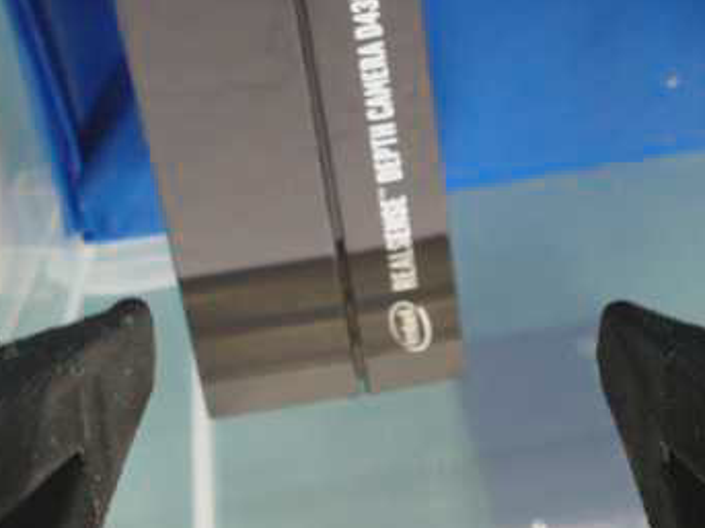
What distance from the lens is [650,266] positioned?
31.8 centimetres

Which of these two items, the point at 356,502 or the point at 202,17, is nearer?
the point at 202,17

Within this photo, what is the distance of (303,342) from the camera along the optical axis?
25.7 centimetres

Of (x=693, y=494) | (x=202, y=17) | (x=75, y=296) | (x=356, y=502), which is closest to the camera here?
(x=693, y=494)

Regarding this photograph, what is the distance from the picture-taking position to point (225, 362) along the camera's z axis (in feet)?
0.845

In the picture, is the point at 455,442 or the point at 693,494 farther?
the point at 455,442

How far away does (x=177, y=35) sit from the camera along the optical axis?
0.228m

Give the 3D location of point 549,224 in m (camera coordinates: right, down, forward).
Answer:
(0.051, -0.010, 0.335)

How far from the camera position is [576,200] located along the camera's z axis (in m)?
0.341

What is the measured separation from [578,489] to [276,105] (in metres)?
0.092

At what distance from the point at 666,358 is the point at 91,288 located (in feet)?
0.732

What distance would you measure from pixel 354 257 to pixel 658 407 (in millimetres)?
116

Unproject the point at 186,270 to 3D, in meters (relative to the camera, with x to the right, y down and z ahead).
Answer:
(-0.031, 0.001, 0.248)

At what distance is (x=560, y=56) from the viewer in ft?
1.076

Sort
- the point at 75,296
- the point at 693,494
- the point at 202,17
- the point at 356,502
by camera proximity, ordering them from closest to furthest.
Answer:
the point at 693,494
the point at 202,17
the point at 356,502
the point at 75,296

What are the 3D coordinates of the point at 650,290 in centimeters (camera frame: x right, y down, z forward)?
(7.0, 0.6, 30.9)

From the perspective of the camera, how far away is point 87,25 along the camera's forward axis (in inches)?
12.18

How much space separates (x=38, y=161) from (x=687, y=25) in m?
0.163

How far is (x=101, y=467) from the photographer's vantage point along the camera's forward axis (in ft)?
0.486

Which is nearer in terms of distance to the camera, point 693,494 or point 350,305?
point 693,494

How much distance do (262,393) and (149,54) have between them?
0.237ft

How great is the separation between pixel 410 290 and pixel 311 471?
4.3 cm

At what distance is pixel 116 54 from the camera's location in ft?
1.036
